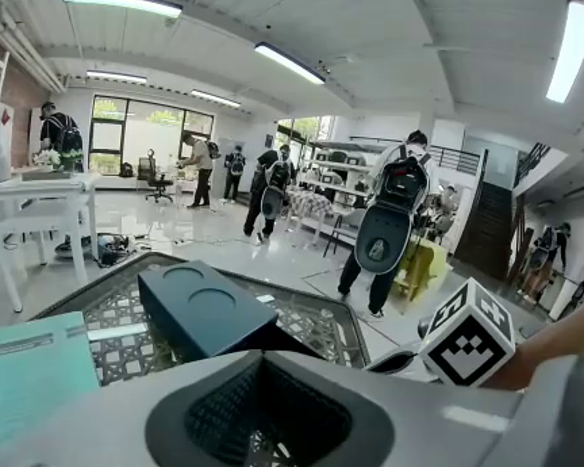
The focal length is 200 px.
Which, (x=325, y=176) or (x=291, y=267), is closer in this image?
(x=291, y=267)

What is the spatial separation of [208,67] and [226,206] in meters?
3.075

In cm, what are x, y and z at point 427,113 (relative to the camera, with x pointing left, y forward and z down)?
(-230.8, 297.0, -201.9)

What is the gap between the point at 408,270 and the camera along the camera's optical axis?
6.384ft

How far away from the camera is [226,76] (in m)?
3.509

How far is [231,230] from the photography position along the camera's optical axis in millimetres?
3130

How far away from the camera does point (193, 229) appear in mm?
2776

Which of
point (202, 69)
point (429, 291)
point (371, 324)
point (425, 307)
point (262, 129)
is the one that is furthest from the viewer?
point (262, 129)

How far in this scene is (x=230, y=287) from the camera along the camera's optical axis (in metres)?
0.363

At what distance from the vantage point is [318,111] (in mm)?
4491

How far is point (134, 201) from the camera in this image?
11.802 ft

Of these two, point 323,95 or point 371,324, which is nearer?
point 371,324

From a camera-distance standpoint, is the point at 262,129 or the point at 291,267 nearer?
the point at 291,267

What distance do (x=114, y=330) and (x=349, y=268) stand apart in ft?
5.896

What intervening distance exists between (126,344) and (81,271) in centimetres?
111.6

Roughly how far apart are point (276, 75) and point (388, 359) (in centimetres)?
436.7

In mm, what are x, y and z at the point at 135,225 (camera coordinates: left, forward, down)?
(2180, 2378, -160)

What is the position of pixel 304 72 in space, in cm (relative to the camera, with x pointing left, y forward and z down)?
(-24.8, 254.0, -226.2)

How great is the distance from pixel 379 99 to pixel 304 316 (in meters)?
4.440

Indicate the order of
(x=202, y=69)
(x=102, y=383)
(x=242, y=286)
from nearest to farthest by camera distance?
(x=102, y=383) < (x=242, y=286) < (x=202, y=69)

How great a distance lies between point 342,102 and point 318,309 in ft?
14.220

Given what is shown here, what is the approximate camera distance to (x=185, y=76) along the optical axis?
10.226ft

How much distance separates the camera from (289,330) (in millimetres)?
412
